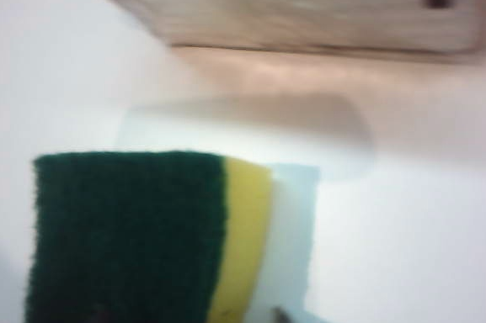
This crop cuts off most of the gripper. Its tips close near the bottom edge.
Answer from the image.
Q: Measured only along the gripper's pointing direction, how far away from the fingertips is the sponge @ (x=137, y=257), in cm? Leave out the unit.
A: 0.7
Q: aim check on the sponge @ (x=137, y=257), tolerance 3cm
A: yes
